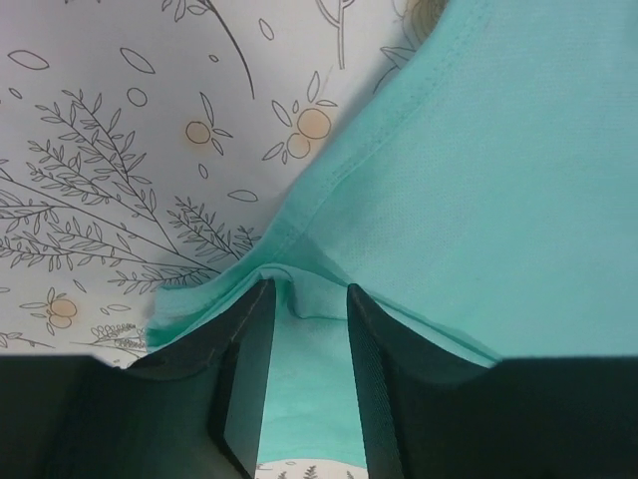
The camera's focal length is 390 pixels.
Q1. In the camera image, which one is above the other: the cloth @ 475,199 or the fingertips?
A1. the cloth @ 475,199

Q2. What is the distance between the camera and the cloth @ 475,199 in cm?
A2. 17.0 cm

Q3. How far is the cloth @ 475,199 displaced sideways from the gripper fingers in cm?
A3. 7.3 cm right

